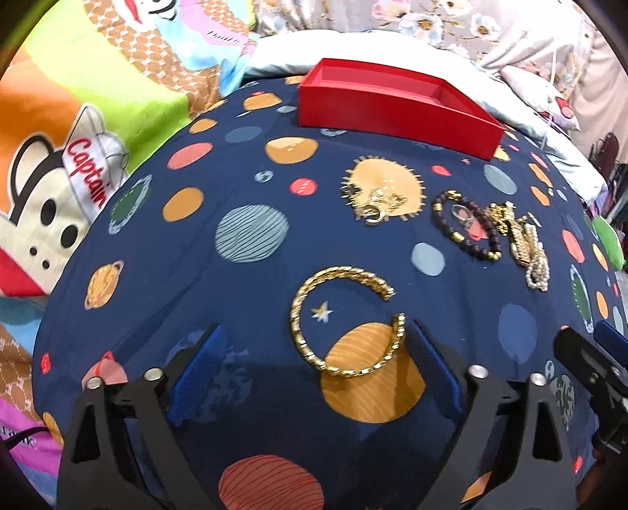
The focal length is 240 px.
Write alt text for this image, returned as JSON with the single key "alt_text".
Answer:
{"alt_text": "A gripper camera view of a gold bangle, other jewellery and an open red box on a navy fabric printed with planets and dots."}
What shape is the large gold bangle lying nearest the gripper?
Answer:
It is an open ring, roughly circular with a gap on one side.
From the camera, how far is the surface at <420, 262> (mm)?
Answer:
It's about 143 millimetres away.
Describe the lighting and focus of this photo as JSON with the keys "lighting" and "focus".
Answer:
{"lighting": "bright and fairly even", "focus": "mostly sharp"}
